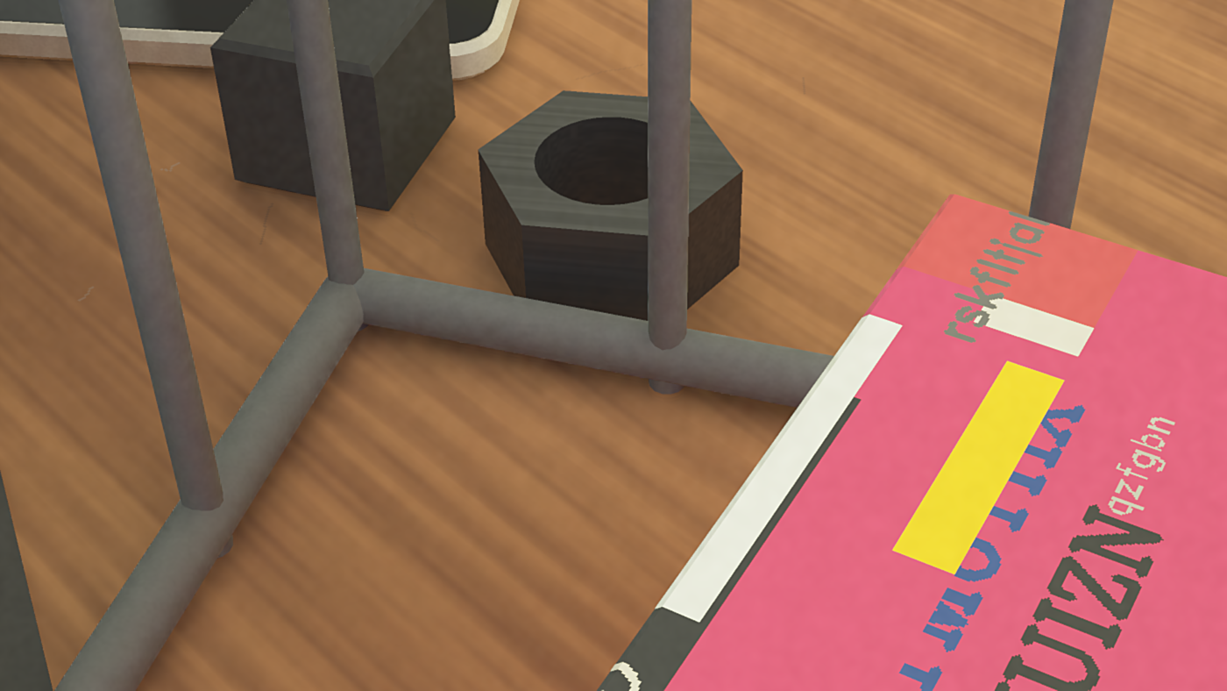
Q1. Camera-wise, the block at pixel x=374, y=87 or pixel x=1065, y=59, which is closer?
Options: the block at pixel x=374, y=87 | pixel x=1065, y=59
A1. pixel x=1065, y=59

Q2. Camera-wise, the nut at pixel x=599, y=170 or pixel x=650, y=600, which is closer?
Options: the nut at pixel x=599, y=170 | pixel x=650, y=600
A2. pixel x=650, y=600

Q3. Camera-wise, pixel x=922, y=275 or pixel x=289, y=337, which is closer?
Options: pixel x=289, y=337 | pixel x=922, y=275
A3. pixel x=922, y=275

Q4. Please tell me the depth of pixel x=800, y=410 as seen from the camera.
Options: 30 cm | 11 cm | 18 cm | 7 cm
A4. 18 cm

